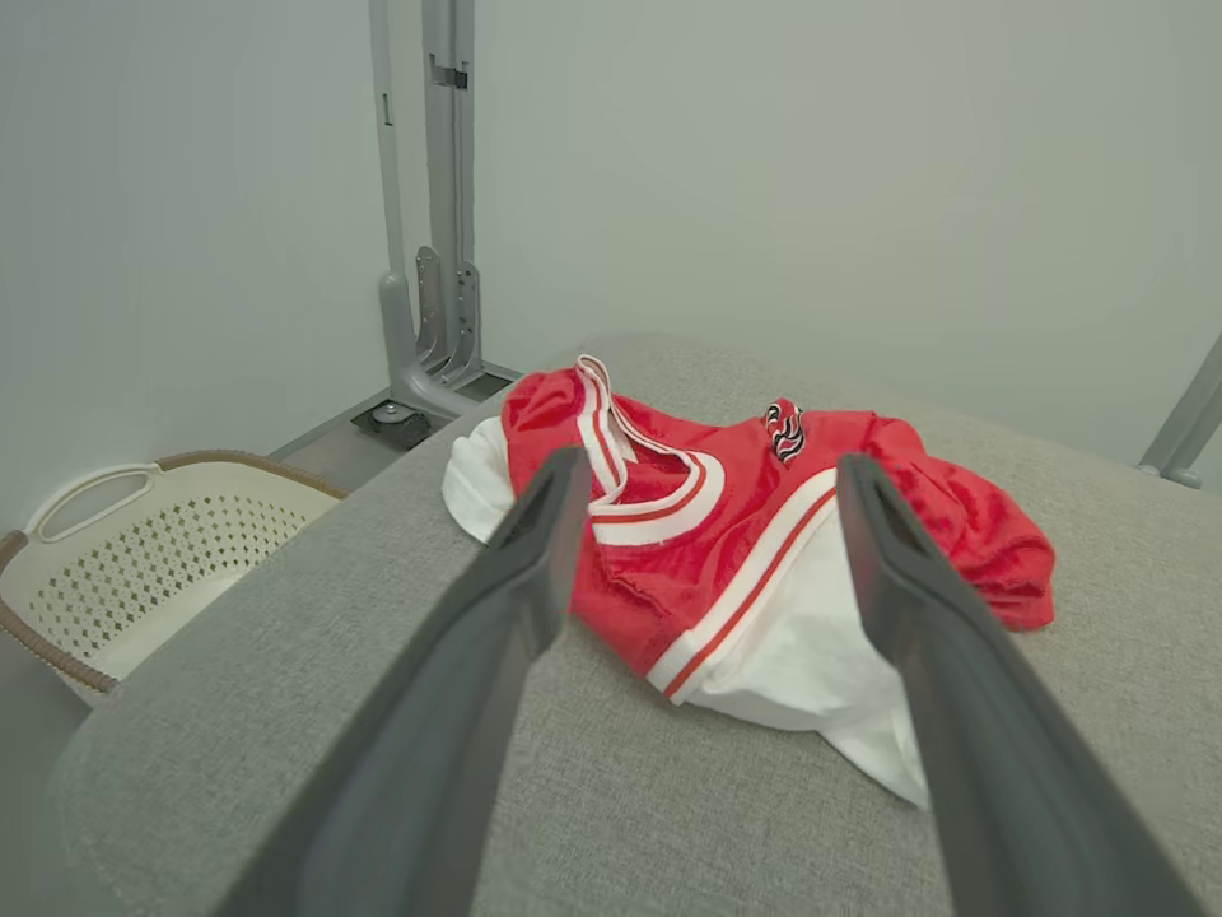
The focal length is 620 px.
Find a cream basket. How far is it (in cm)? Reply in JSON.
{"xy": [135, 562], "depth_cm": 55.7}
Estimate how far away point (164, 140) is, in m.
0.491
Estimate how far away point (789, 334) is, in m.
0.781
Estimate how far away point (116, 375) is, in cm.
51.0
